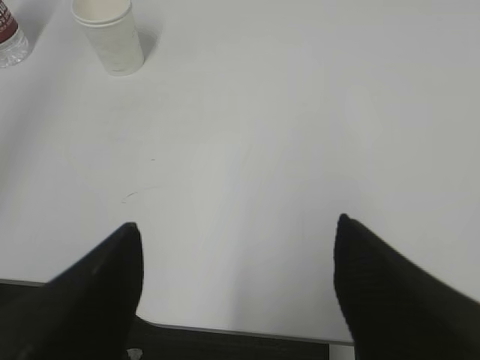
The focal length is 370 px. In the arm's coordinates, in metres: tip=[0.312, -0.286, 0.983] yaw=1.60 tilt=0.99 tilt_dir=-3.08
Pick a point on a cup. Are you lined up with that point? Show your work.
Cup: pixel (111, 34)
Spot straight below the gripper: (247, 339)
Offset right in the picture ≈ -0.143 m
Offset up in the picture ≈ 0.304 m
Picture right, in the arm's axes = (cos(yaw), sin(yaw)) = (cos(1.60), sin(1.60)) = (-0.029, 1.000)
Picture up, in the arm's axes = (-sin(yaw), cos(yaw)) = (-1.000, -0.029)
Move = offset right × picture right + offset up × picture up = -0.143 × (-0.029, 1.000) + 0.304 × (-1.000, -0.029) = (-0.300, -0.152) m
New position = tip + move = (0.312, -0.286) + (-0.300, -0.152) = (0.012, -0.438) m
Length of the move = √((-0.300)² + (-0.152)²) = 0.336 m
Lined up (within 0.02 m)? 0.336 ≥ 0.02, so no
